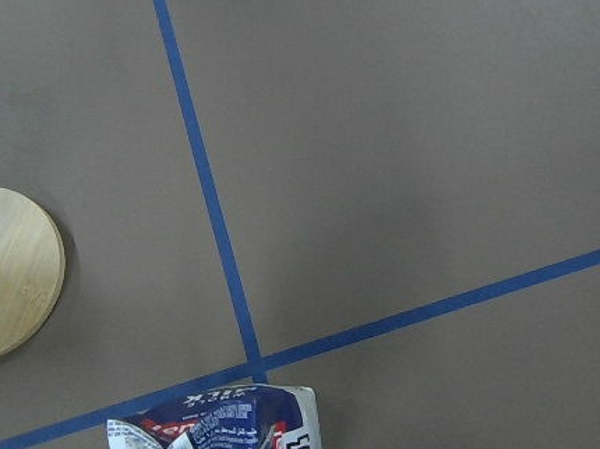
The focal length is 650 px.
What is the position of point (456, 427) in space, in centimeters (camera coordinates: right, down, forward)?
(10.6, 13.7, 43.7)

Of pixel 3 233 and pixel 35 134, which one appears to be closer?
pixel 3 233

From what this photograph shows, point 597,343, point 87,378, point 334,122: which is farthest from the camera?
point 334,122

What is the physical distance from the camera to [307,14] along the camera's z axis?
52.4 centimetres

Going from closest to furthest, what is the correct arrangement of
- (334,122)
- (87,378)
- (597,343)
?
(597,343) → (87,378) → (334,122)

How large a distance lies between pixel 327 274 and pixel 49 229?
206 millimetres

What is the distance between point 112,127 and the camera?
515mm

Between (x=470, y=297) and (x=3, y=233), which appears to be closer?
(x=470, y=297)

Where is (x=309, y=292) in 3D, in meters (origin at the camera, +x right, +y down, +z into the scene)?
(0.007, 0.049, 0.469)

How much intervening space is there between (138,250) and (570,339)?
316 mm

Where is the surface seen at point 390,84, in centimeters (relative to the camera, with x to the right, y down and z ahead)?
(7.0, -11.0, 50.3)

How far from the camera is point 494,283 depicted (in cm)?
45.8

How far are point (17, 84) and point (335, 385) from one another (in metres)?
0.347

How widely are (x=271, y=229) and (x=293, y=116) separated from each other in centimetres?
9.1

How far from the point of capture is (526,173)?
47.5 cm

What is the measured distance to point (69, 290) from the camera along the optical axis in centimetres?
48.6

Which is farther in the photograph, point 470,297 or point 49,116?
point 49,116

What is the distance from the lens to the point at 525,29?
0.503 m

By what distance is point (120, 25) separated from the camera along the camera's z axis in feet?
1.763

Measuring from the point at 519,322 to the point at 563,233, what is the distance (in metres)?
0.073

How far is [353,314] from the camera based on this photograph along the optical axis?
1.517 ft

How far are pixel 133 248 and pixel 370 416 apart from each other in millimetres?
210

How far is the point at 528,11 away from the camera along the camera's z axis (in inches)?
19.94
